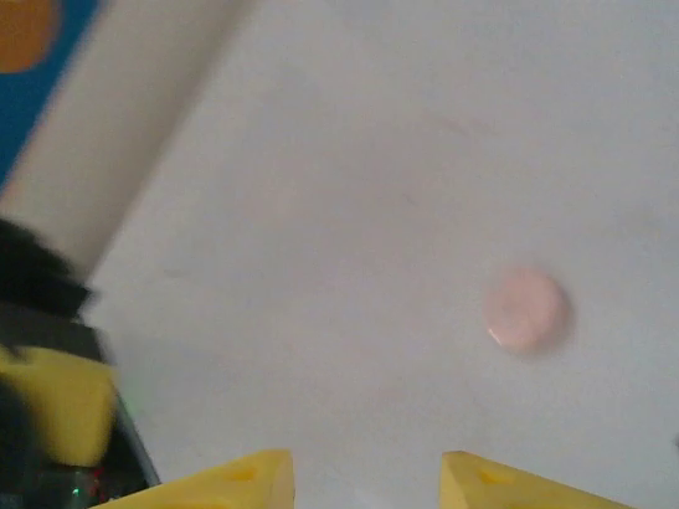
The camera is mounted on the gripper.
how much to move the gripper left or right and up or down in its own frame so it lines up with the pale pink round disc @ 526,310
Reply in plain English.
The alignment correction needed for the pale pink round disc @ 526,310 in the tool frame is 0.093 metres to the right and 0.059 metres down.

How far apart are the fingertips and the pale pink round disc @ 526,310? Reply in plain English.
The pale pink round disc @ 526,310 sits 0.210 metres from the gripper's fingertips.

